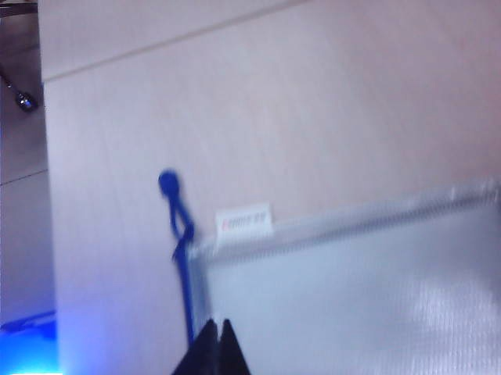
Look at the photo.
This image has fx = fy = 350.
From the fingertips, the distance to the bag at (352, 297) comes to 16.8cm.
The gripper's remaining advance to be level with the zipper at (188, 289) is 11.9cm.
The zipper at (188, 289) lies to the gripper's left.
